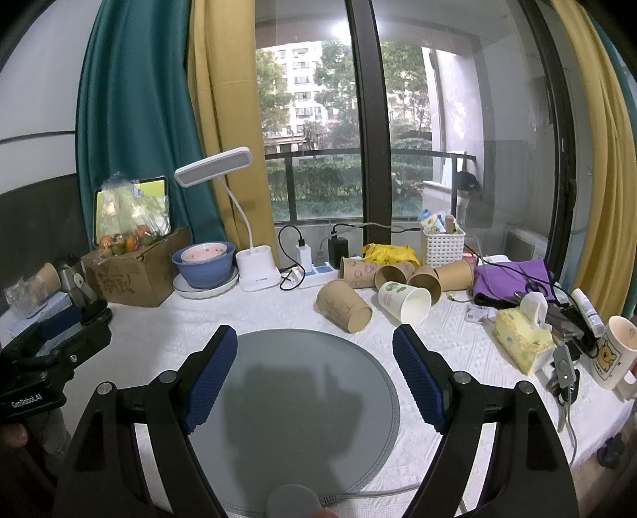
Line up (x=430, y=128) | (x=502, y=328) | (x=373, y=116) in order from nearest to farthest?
(x=502, y=328), (x=373, y=116), (x=430, y=128)

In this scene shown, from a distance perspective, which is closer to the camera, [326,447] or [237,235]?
[326,447]

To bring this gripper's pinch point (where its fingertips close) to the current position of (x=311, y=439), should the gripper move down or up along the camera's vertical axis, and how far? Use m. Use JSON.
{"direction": "down", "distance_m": 0.161}

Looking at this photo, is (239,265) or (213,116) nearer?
(213,116)

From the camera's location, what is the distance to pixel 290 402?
0.272 m

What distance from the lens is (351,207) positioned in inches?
28.20

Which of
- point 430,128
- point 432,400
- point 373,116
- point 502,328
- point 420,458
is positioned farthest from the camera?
point 430,128

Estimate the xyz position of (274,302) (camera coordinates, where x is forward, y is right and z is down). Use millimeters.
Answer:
(520, -87, 88)

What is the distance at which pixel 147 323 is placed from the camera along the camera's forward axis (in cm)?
42.8

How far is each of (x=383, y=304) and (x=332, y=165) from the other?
43.3 centimetres

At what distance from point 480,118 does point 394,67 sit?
33.9 cm

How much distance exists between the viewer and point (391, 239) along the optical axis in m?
0.686

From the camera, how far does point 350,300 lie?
15.70 inches

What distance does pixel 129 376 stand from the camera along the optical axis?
286 millimetres

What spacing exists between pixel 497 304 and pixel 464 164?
50.4 centimetres

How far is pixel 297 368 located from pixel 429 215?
0.450 meters

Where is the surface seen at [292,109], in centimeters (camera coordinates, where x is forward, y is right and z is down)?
(59.8, -6.4, -42.8)

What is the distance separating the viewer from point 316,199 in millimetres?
709

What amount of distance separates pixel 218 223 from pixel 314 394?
0.496m

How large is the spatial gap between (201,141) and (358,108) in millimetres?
430

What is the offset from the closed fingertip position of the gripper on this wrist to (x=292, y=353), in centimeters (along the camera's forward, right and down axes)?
(23.4, -3.8, 10.6)

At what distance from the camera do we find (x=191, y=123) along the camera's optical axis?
459 millimetres

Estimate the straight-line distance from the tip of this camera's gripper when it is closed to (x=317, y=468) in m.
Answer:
0.183

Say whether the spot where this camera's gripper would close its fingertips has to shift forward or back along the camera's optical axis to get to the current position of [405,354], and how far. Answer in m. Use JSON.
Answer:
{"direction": "back", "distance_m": 0.030}

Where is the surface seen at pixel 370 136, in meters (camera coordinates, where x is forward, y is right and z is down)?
(0.573, 0.144, -0.324)

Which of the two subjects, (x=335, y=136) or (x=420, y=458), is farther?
(x=335, y=136)

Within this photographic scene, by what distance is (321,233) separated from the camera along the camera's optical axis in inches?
29.05
